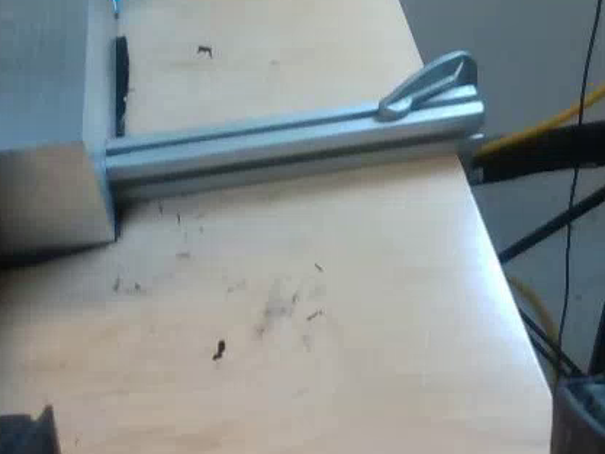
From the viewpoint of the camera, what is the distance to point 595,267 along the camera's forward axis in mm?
1551

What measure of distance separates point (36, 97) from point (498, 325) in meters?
0.30

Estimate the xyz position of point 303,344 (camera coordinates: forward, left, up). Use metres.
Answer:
(0.477, -0.001, -0.064)

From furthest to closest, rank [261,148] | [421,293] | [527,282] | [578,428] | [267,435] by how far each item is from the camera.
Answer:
1. [527,282]
2. [261,148]
3. [421,293]
4. [267,435]
5. [578,428]

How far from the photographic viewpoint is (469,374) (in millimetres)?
453

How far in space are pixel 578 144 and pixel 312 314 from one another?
1296mm

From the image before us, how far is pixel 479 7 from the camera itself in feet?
4.65

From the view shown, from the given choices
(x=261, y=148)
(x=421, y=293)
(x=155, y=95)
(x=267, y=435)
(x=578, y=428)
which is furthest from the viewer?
(x=155, y=95)

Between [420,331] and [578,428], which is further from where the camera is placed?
[420,331]

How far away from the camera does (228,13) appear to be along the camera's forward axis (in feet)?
2.44

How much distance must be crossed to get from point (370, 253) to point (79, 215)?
0.17 metres

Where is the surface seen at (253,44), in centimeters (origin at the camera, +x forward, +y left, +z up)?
(70.6, 3.9, 14.4)

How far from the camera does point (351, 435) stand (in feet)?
1.42

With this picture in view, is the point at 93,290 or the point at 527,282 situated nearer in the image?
the point at 93,290

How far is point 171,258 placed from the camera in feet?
1.75

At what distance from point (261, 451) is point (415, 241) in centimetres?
16.5

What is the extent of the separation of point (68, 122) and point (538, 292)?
1161mm

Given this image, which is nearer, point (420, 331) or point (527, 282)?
point (420, 331)

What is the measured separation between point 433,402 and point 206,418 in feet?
0.38

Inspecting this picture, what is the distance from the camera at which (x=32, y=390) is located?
46.9 centimetres

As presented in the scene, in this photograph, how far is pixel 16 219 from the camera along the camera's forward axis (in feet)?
1.71

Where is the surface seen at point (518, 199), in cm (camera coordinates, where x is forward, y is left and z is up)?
(171.9, -41.4, 5.2)

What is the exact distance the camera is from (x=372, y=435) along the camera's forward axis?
43.1 centimetres
